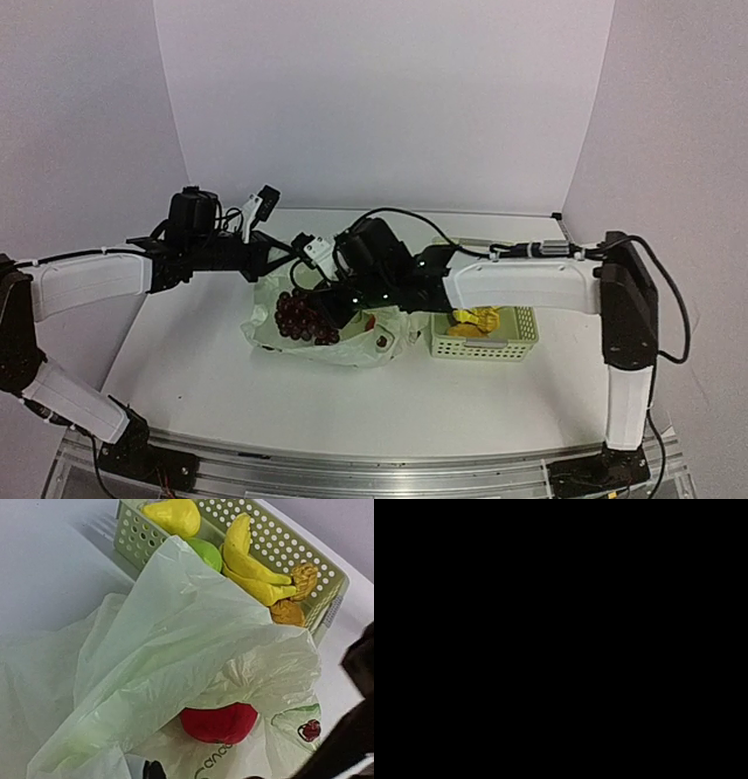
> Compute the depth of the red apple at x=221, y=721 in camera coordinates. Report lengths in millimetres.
I'd estimate 298 millimetres.
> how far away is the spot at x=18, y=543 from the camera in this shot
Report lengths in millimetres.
The depth is 396 millimetres.
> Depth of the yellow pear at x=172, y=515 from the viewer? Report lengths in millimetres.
Somewhere near 430 millimetres.
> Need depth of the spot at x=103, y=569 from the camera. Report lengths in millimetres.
It's about 423 millimetres away.
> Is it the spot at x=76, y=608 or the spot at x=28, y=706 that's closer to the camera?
Should be the spot at x=28, y=706.
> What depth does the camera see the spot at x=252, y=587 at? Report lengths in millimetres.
Estimated at 400 millimetres.
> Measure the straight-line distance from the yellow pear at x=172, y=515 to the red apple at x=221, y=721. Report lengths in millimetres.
I get 272 millimetres.
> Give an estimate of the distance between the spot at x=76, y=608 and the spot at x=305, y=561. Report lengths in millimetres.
My estimate is 344 millimetres.
